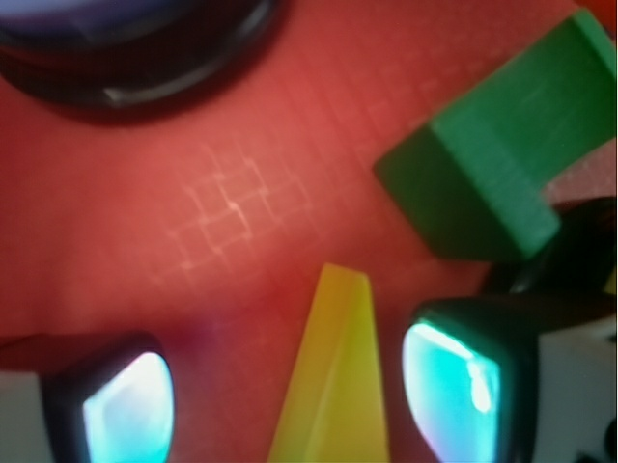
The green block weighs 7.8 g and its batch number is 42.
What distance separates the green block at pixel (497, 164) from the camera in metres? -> about 0.052 m
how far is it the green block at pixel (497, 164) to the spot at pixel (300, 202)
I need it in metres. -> about 0.043 m
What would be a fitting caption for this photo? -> A gripper's jaws on either side of a yellow tapered piece on a red surface, with a green block nearby.
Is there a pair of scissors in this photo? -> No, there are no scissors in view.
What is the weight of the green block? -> 7.8 g
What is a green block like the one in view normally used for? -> Building toy structures
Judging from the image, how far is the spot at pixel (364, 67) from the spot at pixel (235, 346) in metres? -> about 0.080 m
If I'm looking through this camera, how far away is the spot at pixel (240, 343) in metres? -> about 0.077 m
